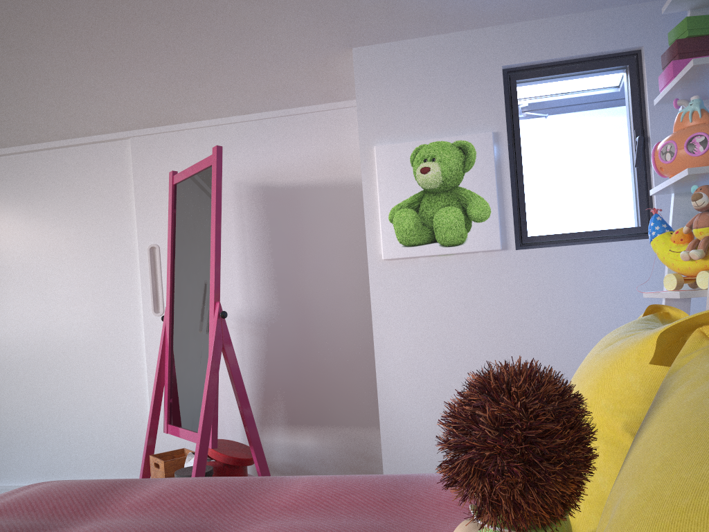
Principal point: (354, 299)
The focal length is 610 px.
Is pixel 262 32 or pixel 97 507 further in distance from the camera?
pixel 262 32

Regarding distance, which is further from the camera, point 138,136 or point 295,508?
point 138,136

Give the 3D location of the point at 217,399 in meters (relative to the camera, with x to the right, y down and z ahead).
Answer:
(-0.51, 0.37, 2.28)

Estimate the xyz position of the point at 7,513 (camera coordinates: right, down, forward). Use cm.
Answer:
(-74, 46, 131)

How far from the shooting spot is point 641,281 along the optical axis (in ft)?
7.24

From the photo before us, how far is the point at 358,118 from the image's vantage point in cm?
240

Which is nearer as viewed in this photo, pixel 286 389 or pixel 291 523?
pixel 291 523

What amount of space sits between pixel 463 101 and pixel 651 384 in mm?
1777

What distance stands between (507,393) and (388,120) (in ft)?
6.30

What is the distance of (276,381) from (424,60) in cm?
153

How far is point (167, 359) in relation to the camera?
8.65 feet

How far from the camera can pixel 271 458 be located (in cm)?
287

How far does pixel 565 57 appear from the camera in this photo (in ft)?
7.40

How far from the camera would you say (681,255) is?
1615mm

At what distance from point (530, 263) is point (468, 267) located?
0.23m

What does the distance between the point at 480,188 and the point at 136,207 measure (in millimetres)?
1687

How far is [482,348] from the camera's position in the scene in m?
2.32

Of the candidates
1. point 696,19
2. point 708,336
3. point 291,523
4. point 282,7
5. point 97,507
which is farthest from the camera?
point 282,7

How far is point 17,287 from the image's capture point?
3144 mm

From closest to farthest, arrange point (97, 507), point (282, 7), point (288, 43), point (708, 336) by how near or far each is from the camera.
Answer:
point (708, 336) → point (97, 507) → point (282, 7) → point (288, 43)

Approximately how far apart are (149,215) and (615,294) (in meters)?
2.12

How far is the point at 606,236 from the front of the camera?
2281mm

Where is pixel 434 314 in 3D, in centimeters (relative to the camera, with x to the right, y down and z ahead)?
(31, 6, 235)
